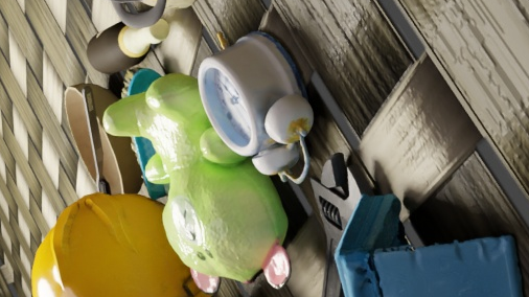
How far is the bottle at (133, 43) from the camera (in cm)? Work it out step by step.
Edges: (89, 61), (169, 24)
True size across the view ≈ 8.7 cm
Apparent size = √((169 - 89)² + (61 - 24)²) = 88 px
Focal length ≈ 960 px
Depth = focal length × true size / apparent size = 960 × 8.7 / 88 = 94.9 cm
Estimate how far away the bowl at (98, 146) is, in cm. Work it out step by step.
Edges: (85, 83), (118, 194)
True size across the view ≈ 13.8 cm
Apparent size = √((118 - 85)² + (194 - 83)²) = 116 px
Depth = focal length × true size / apparent size = 960 × 13.8 / 116 = 114.2 cm
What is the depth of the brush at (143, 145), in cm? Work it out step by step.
Edges: (145, 67), (152, 199)
True size across the view ≈ 13.1 cm
Apparent size = √((152 - 145)² + (199 - 67)²) = 132 px
Depth = focal length × true size / apparent size = 960 × 13.1 / 132 = 95.3 cm
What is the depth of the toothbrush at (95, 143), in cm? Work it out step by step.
Edges: (97, 85), (110, 193)
True size across the view ≈ 12.2 cm
Apparent size = √((110 - 97)² + (193 - 85)²) = 109 px
Depth = focal length × true size / apparent size = 960 × 12.2 / 109 = 107.4 cm
